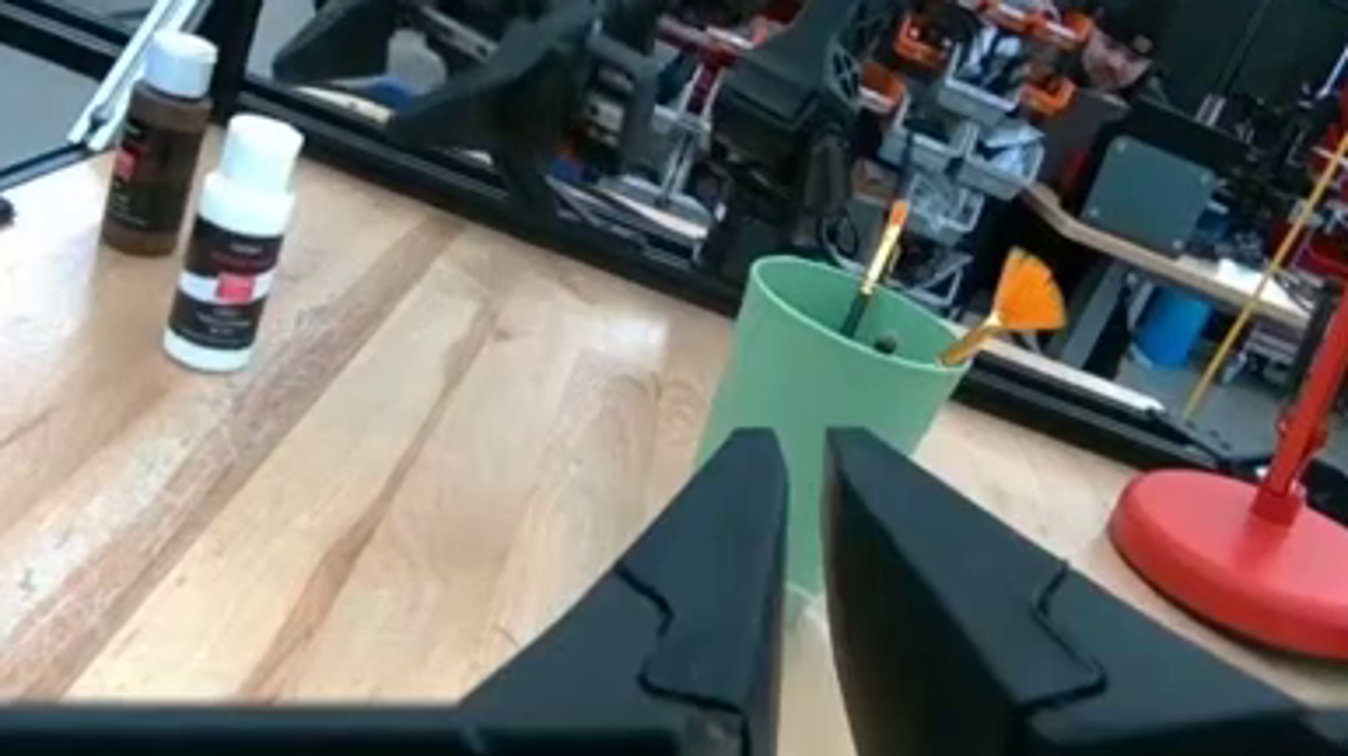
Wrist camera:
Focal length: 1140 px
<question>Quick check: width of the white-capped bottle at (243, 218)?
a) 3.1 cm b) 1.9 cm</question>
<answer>a</answer>
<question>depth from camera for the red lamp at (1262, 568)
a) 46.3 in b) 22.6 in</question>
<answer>b</answer>
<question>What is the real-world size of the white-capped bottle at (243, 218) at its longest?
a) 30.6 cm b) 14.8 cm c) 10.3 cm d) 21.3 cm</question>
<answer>c</answer>
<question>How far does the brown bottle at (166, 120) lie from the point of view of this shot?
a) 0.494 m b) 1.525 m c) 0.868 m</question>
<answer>a</answer>
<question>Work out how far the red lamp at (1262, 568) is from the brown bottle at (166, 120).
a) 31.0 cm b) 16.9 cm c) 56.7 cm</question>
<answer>c</answer>
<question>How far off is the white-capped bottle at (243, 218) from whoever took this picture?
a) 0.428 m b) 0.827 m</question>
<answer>a</answer>
